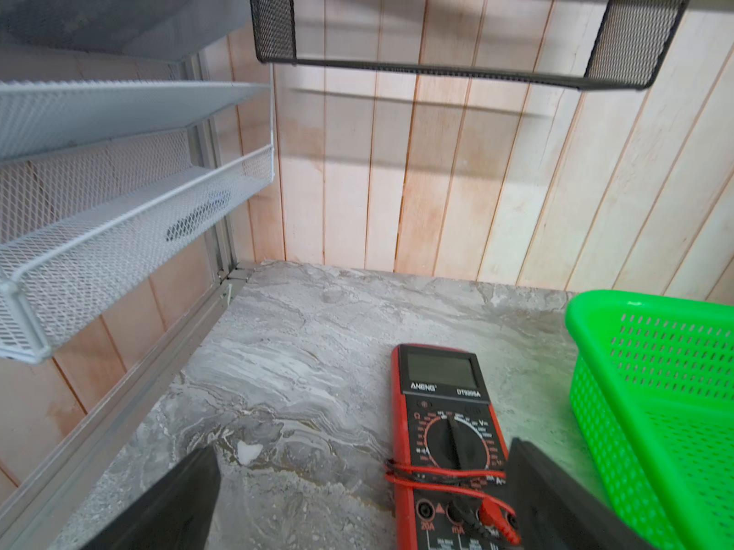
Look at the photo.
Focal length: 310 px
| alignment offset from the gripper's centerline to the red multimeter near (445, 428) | Right 6.4 cm and down 11.5 cm. |
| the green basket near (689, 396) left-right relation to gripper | Right. |
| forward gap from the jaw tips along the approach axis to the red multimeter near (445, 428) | 10.2 cm. |
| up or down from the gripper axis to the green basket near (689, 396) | Down. |
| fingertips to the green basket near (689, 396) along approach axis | 15.3 cm. |
